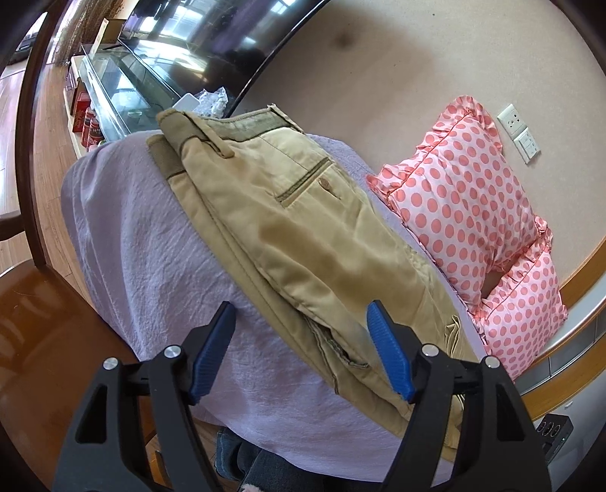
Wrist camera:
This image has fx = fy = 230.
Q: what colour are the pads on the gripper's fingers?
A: the gripper's finger pads are blue.
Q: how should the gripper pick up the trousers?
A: pinch a fold of fabric and lift slowly
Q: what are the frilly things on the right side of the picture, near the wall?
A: they're polka-dot cushions with ruffled edges.
Q: distance camera the surface at (365, 425)
A: 125 millimeters.
Q: Could you work out the distance between the lilac sheet at pixel (151, 265) and the surface at (298, 289)?
A: 100 millimeters.
Q: Who's closer to the camera, the lilac sheet at pixel (151, 265) or the surface at (298, 289)?
A: The surface at (298, 289).
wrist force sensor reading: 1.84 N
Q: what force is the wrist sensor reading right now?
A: 1.84 N
